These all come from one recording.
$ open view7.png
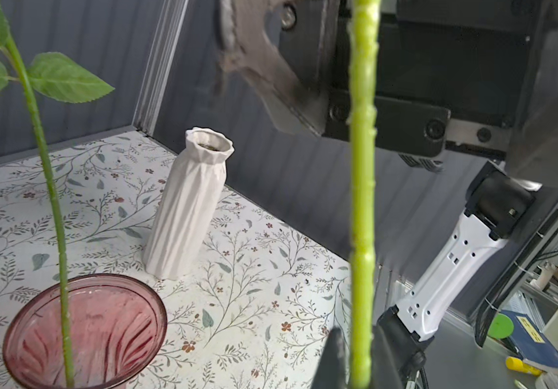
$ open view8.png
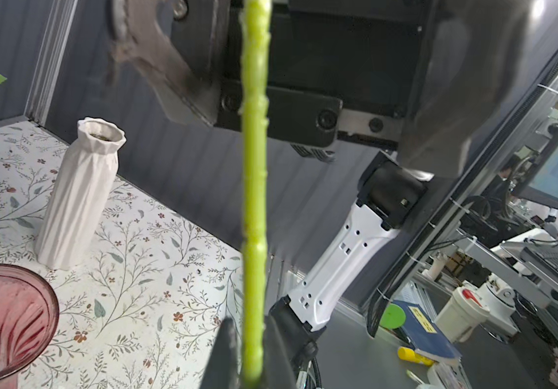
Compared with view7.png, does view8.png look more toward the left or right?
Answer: right
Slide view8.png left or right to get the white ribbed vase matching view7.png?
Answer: right
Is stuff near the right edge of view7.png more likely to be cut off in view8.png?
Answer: no
